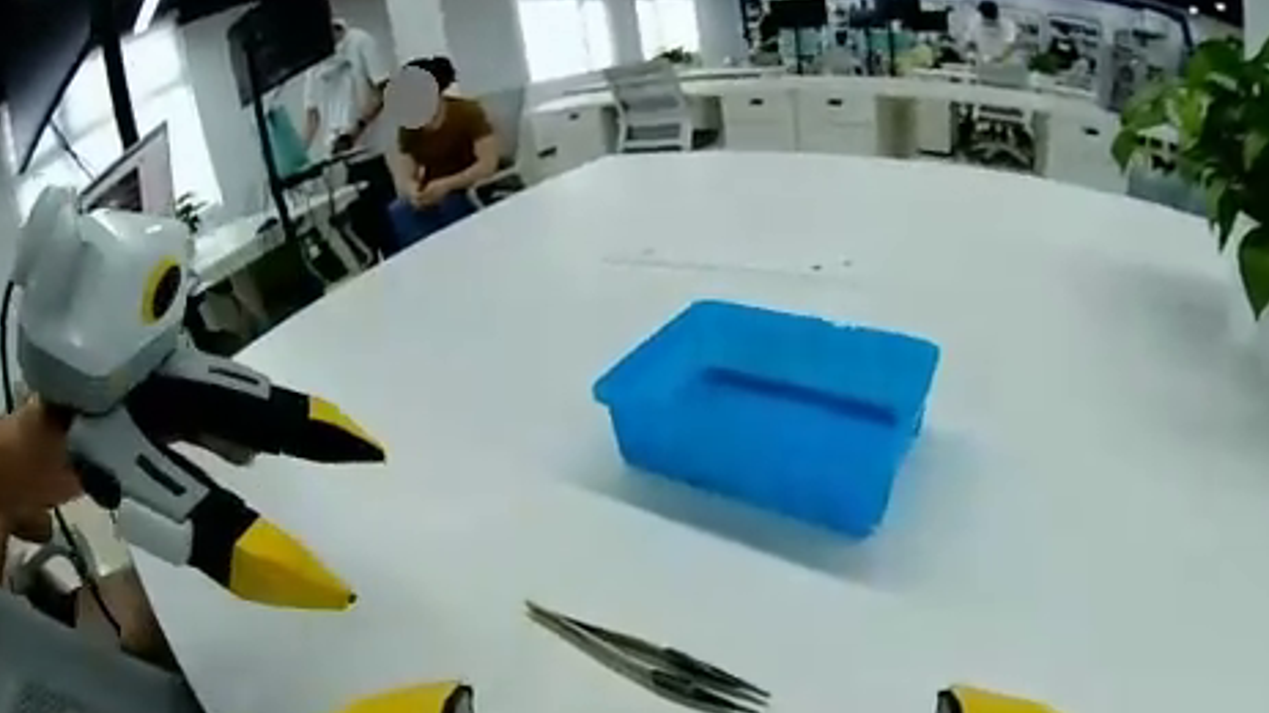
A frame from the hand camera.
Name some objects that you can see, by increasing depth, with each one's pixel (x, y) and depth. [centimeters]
blue plastic bin: [807, 418]; 35.7 cm
white office cabinet: [1078, 141]; 185.1 cm
gray mesh chair: [502, 108]; 204.1 cm
gray mesh chair: [1144, 182]; 228.9 cm
white office cabinet: [831, 122]; 236.3 cm
white office cabinet: [766, 119]; 250.6 cm
gray mesh chair: [653, 108]; 273.9 cm
white office cabinet: [565, 141]; 316.5 cm

